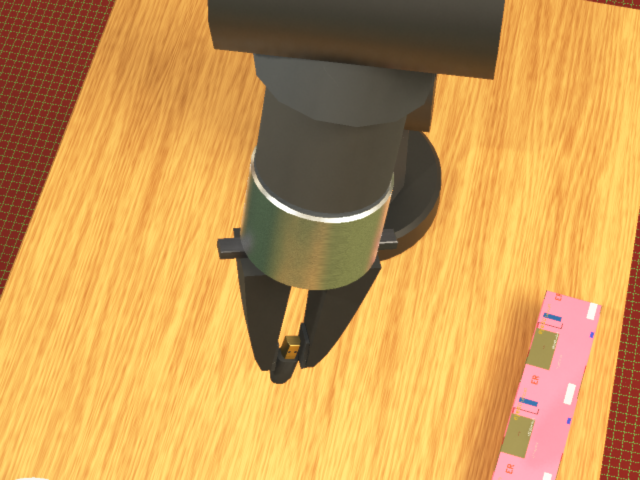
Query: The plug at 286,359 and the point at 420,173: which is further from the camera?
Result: The point at 420,173.
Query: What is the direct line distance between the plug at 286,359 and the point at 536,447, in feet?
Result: 1.2 feet.
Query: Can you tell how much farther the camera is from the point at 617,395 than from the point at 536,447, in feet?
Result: 3.6 feet.
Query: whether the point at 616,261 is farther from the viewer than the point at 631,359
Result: No.
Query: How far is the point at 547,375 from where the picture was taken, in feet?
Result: 4.0 feet.
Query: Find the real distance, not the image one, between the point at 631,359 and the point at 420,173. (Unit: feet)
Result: 3.5 feet.
